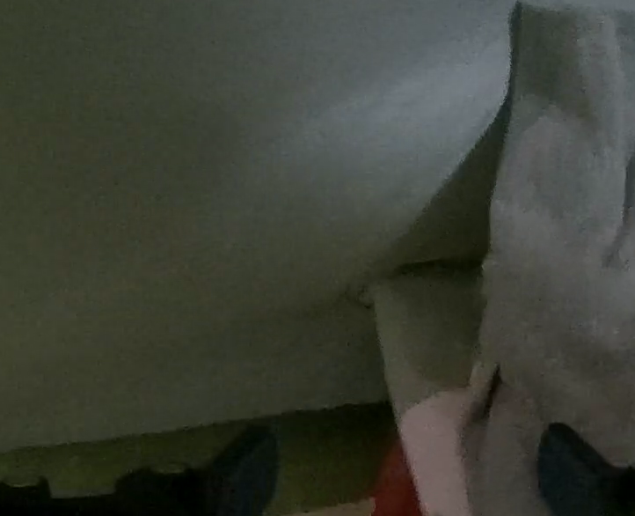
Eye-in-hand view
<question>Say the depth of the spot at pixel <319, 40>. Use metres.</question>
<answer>Its depth is about 0.145 m.</answer>
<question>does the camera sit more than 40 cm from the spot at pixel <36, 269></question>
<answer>nope</answer>
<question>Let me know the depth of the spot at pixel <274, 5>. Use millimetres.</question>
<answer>134 mm.</answer>
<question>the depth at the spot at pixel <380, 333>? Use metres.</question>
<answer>Maybe 0.293 m.</answer>
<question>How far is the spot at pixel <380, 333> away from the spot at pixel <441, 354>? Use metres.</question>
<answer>approx 0.031 m</answer>
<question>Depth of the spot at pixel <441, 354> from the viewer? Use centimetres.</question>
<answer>27.6 cm, roughly.</answer>
